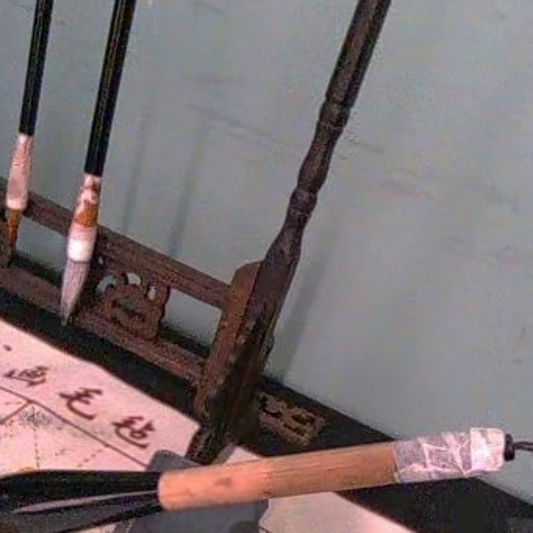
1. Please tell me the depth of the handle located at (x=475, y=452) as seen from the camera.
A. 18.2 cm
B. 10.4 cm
A
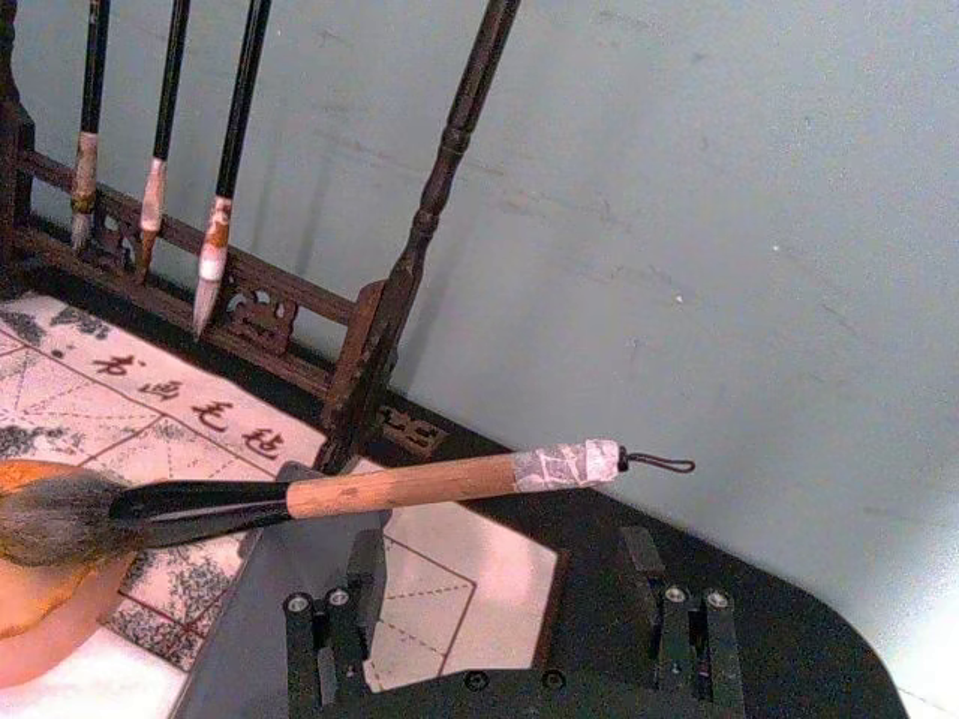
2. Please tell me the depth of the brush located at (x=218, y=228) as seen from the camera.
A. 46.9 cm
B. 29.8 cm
B
